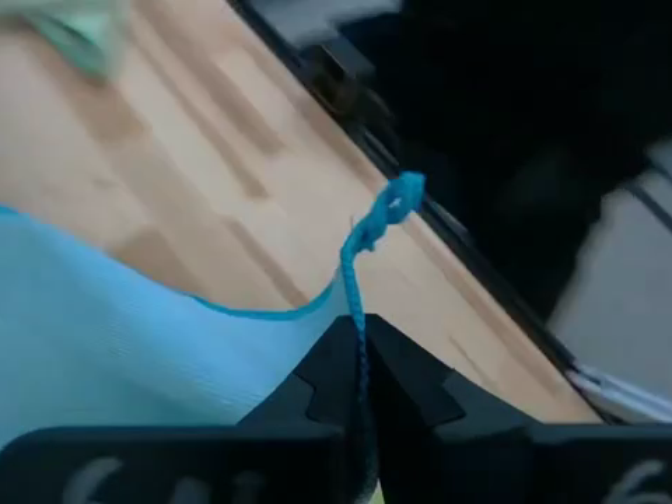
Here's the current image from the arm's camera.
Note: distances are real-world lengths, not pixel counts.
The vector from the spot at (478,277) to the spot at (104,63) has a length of 36 cm.
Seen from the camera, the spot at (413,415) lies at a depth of 7 cm.
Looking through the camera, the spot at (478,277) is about 39 cm away.
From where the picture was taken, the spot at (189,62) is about 39 cm away.
